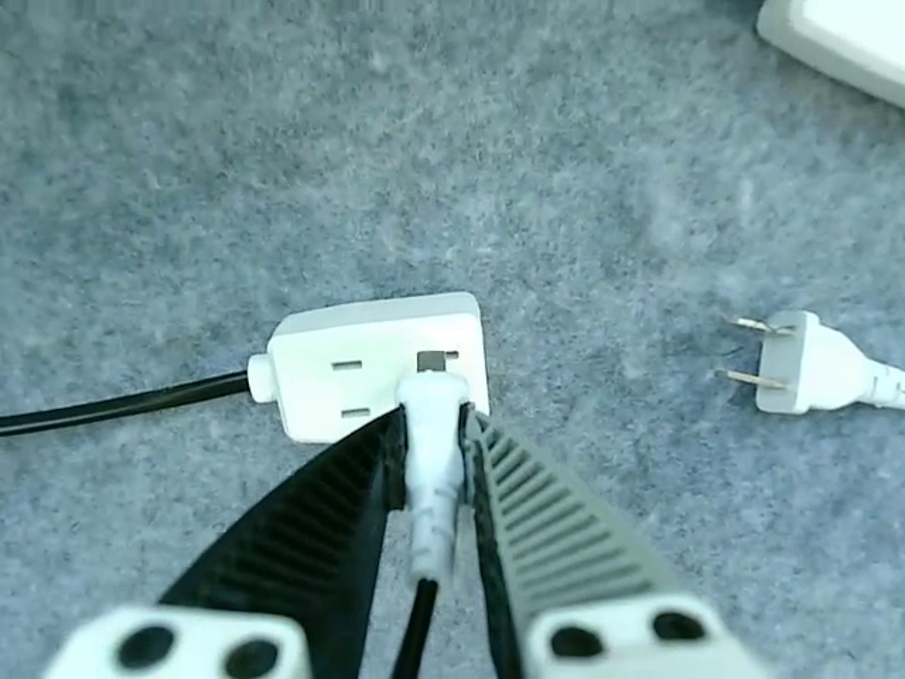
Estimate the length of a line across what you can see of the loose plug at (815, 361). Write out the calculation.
Actual size ≈ 2.2 cm
Edge pixels: (815, 314), (815, 409)
Size in the image = 409 - 314 = 95 px
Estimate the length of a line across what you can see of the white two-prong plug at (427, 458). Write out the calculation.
Actual size ≈ 4.3 cm
Edge pixels: (420, 582), (433, 371)
Size in the image = √((433 - 420)² + (582 - 371)²) = 211 px
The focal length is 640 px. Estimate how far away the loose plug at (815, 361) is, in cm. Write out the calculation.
Depth = focal length × actual size / size in the image = 640 × 2.2 / 95 = 14.8 cm
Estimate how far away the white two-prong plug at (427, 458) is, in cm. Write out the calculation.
Depth = focal length × actual size / size in the image = 640 × 4.3 / 211 = 13.0 cm
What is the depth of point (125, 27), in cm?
13.3
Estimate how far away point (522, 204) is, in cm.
14.2
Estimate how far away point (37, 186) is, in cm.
14.6
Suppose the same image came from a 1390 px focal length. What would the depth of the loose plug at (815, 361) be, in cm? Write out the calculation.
Depth = focal length × actual size / size in the image = 1390 × 2.2 / 95 = 32.2 cm
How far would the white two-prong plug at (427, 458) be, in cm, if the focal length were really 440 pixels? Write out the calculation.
Depth = focal length × actual size / size in the image = 440 × 4.3 / 211 = 9.0 cm
